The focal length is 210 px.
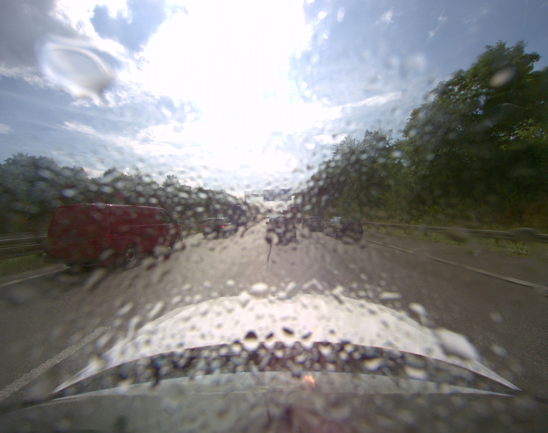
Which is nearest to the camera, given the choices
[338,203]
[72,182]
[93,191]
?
[338,203]

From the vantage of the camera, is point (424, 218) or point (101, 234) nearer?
point (101, 234)

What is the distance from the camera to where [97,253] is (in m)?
5.77

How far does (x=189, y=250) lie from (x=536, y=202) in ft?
61.1

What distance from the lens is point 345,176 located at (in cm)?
4164

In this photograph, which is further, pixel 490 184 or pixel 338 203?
pixel 338 203

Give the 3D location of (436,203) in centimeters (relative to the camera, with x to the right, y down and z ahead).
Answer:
(1365, -104, 1740)

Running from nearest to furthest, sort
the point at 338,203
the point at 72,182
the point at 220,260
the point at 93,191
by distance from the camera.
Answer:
the point at 220,260 → the point at 338,203 → the point at 72,182 → the point at 93,191

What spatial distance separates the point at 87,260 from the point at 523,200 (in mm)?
20262

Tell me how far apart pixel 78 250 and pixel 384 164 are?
31.8 meters

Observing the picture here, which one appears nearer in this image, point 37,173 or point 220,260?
point 220,260

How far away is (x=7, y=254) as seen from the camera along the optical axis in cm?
607

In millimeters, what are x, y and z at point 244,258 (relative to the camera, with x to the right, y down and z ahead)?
(-1050, 1462, 7532)

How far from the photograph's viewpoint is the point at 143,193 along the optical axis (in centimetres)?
7145

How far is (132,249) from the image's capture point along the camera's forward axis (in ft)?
22.0

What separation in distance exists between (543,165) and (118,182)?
8144 cm

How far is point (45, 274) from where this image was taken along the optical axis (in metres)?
5.76

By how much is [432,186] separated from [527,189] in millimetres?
6727

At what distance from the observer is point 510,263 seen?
19.9ft

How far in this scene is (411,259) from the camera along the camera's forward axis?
6834 mm

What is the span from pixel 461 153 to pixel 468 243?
26.6 feet

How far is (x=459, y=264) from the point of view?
19.9 ft

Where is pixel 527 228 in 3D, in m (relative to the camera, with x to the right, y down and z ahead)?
(13.02, 0.60, 10.55)
